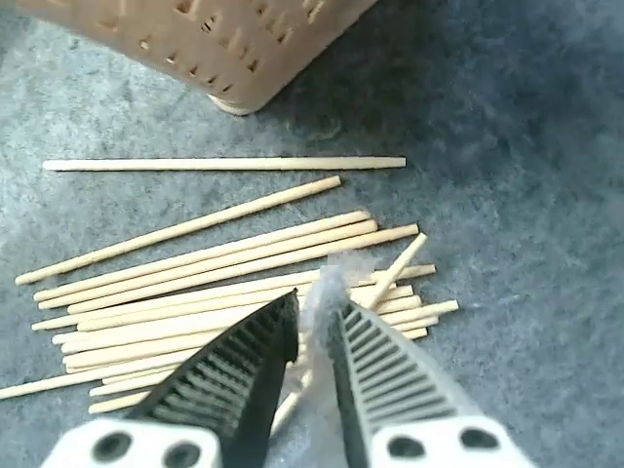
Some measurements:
Estimate how far from the lens the basket at pixel <225, 48> is. [meters]
Answer: 0.154 m
Using depth, how far is the spot at <442, 177> from the loose chopsticks at pixel <226, 294>? [meters]
Answer: 0.120 m
So how far away from us is the loose chopsticks at pixel <226, 294> in this picture? [meters]
Answer: 0.224 m
Estimate how far from the lens the spot at <432, 252> is. [meters]
Answer: 0.203 m
Measured from the camera, is the spot at <90, 80> farther than the spot at <580, 197>? Return a boolean.
Answer: True
